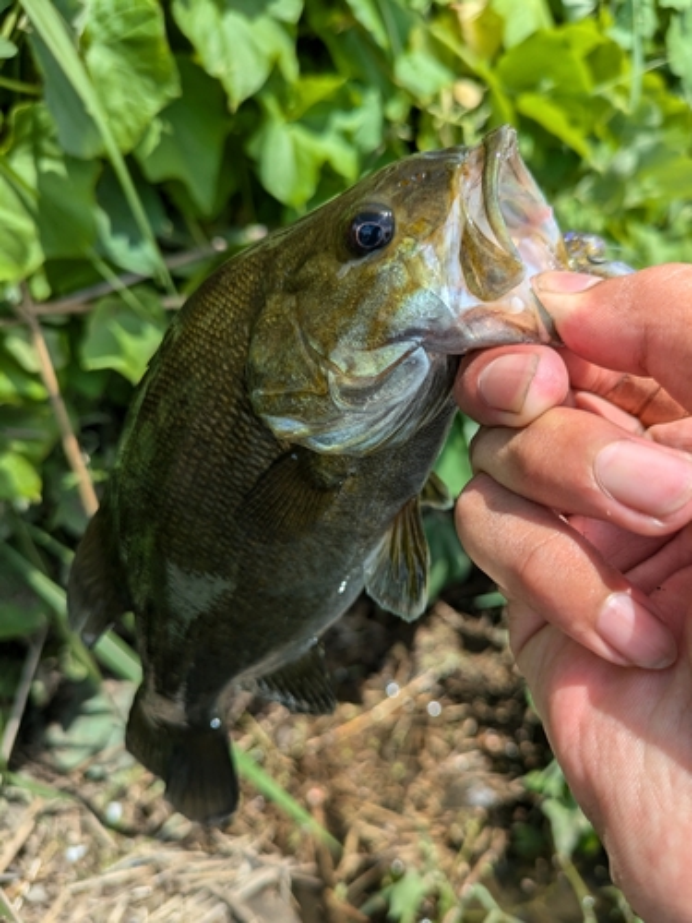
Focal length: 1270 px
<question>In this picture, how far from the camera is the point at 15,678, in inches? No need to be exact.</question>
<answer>18 in</answer>
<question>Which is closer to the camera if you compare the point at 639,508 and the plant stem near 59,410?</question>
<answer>The point at 639,508</answer>
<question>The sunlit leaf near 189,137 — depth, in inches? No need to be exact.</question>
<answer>15 in</answer>
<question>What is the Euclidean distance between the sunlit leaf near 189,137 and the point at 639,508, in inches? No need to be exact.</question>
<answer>8 in</answer>
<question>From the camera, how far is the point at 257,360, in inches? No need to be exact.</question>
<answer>12 in</answer>
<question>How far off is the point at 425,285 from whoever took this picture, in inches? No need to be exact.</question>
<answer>11 in</answer>
